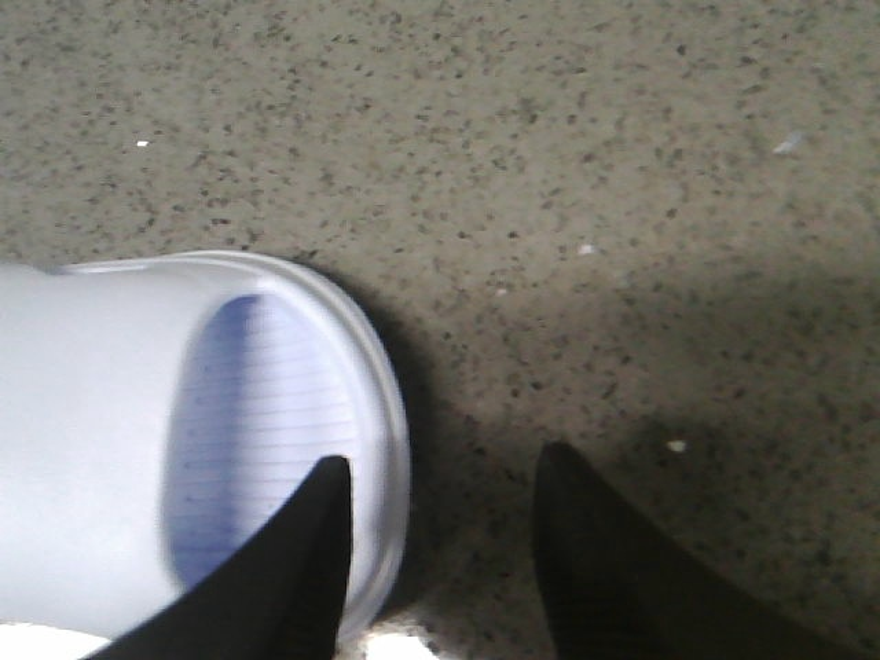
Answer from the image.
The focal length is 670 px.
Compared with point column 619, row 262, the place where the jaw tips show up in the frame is lower.
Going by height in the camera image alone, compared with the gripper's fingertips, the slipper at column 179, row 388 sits higher.
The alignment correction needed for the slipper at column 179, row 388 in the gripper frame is 59 millimetres to the left and 4 millimetres up.
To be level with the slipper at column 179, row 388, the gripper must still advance 36 millimetres.
